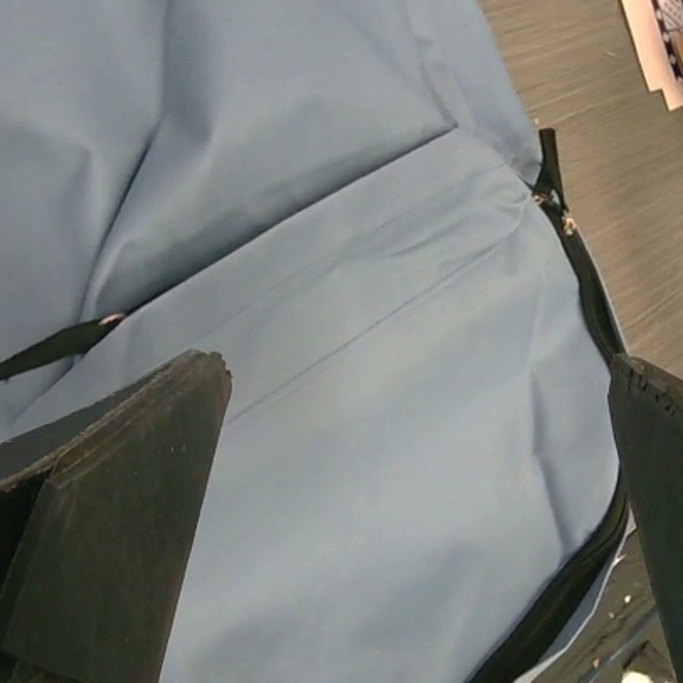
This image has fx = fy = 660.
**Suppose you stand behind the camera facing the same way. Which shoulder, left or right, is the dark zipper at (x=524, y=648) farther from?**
left

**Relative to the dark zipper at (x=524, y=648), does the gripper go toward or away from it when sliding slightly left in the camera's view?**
away from

